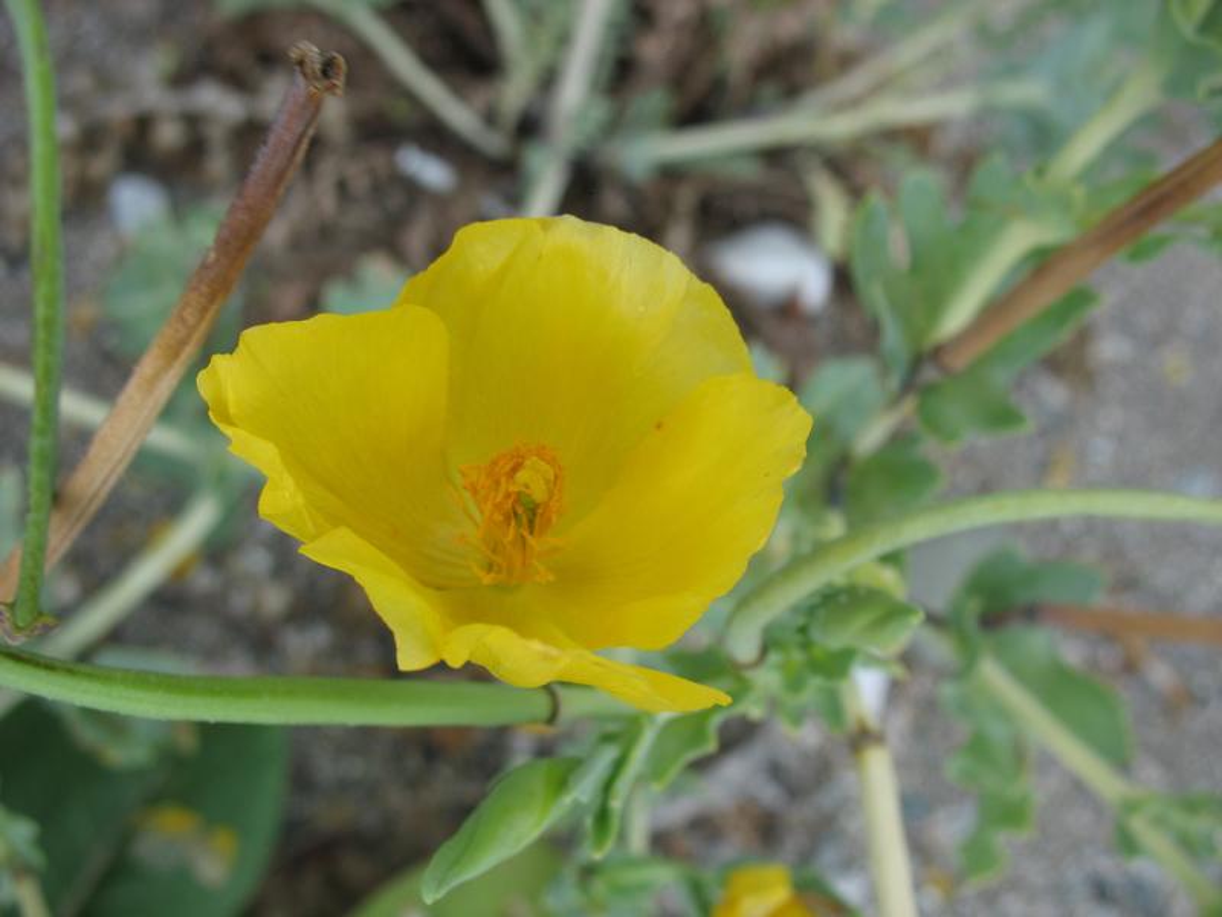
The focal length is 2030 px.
Operator: Judging by the image, how wide do you think the green stem located at (824,123) is?
Robot: 0.6 cm
Operator: Give me the longest visible dimension of the small white pebble located at (773,266).
Robot: 2.2 cm
Operator: Test: the cupped petal located at (570,343) width greater than 2.1 cm?
Robot: yes
Operator: Measure the width of the small white pebble located at (773,266) from the image.
Robot: 1.5 cm
Operator: Estimate the real-world distance between the green leaf located at (947,251) and the cupped petal located at (570,343).
Robot: 6.3 cm
Operator: What's the grasp width for the yellow flower located at (524,451)?
Robot: 5.9 cm
Operator: How wide do my fingers need to spread to hold the thick green stem located at (136,580)?
Robot: 0.5 cm
